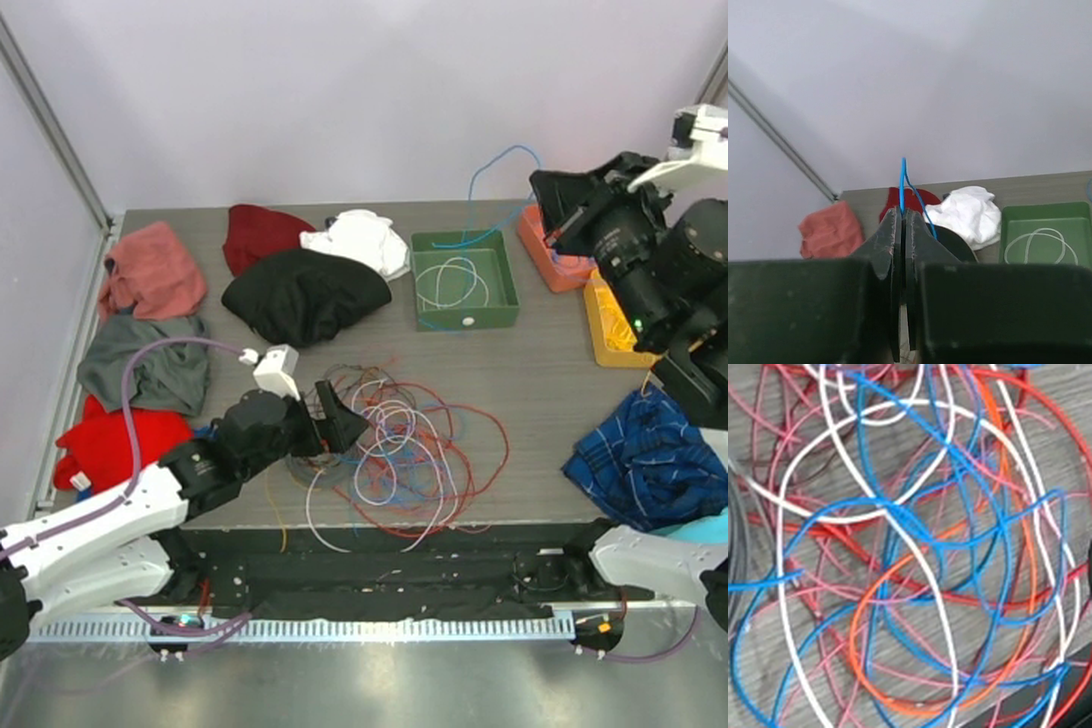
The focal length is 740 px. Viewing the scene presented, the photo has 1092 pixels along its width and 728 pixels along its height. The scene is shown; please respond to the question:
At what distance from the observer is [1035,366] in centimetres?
34.1

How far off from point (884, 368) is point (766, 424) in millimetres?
52

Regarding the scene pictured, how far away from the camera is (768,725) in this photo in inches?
10.15

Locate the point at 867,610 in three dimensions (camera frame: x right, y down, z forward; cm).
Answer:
(-1.7, 2.4, 29.0)

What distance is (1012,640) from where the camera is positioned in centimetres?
33.9

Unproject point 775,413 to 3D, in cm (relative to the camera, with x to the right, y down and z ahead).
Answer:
(-4.9, -4.8, 26.5)

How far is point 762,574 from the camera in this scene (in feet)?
0.88

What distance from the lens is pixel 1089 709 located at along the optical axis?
385 millimetres

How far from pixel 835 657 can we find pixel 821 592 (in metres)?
0.03

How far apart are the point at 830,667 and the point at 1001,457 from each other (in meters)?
0.11

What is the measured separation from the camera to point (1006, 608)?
330 millimetres

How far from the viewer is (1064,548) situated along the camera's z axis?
359mm

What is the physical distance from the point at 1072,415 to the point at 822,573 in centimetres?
15.9

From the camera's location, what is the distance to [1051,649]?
35.4 cm

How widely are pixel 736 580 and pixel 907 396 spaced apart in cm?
10.5

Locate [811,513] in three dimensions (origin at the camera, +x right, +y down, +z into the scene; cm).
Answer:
(-3.4, -1.2, 25.3)

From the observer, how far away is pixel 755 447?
259 mm
